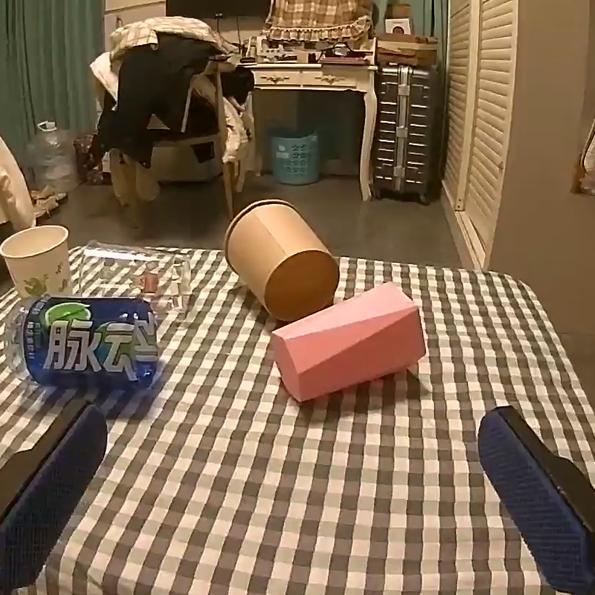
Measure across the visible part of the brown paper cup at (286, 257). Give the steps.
Real size ≈ 7.3 cm
Endpoints: (249, 287), (315, 234)
Apparent size = √((315 - 249)² + (287 - 234)²) = 85 px
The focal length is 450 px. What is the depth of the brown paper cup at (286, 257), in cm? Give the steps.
Distance = focal length · real size / apparent size = 450 · 7.3 / 85 = 38.6 cm
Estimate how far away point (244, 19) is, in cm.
236.6
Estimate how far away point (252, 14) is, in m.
2.320
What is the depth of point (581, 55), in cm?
85.8
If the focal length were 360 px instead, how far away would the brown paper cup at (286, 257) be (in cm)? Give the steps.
Distance = focal length · real size / apparent size = 360 · 7.3 / 85 = 30.9 cm
